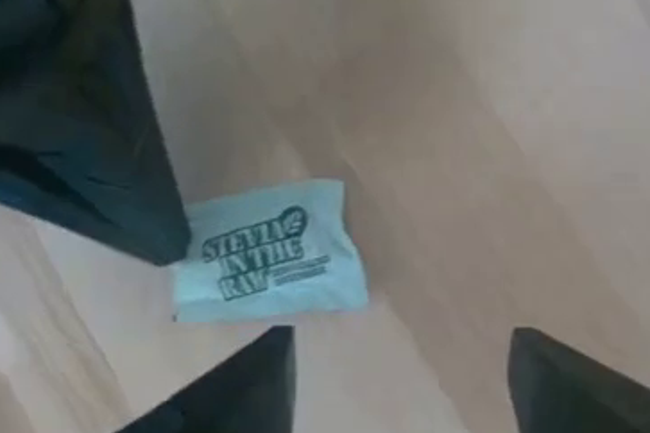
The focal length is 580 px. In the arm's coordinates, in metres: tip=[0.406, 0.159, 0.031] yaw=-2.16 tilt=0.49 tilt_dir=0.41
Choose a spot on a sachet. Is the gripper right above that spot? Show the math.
Sachet: pixel (273, 251)
Going straight down, the gripper lands at: (451, 331)
Gap right in the image ≈ -0.047 m
Gap up in the image ≈ 0.018 m
Image right, in the arm's axes = (cos(yaw), sin(yaw)) = (cos(-2.16), sin(-2.16)) = (-0.556, -0.831)
Image up, in the arm's axes = (-sin(yaw), cos(yaw)) = (0.831, -0.556)
Move = gap right · image right + gap up · image up = -0.047 · (-0.556, -0.831) + 0.018 · (0.831, -0.556) = (0.041, 0.029) m
Target = tip + move = (0.406, 0.159) + (0.041, 0.029) = (0.447, 0.188) m
Length of the move = √(0.041² + 0.029²) = 0.050 m
Lined up (within 0.02 m)? 0.050 ≥ 0.02, so no
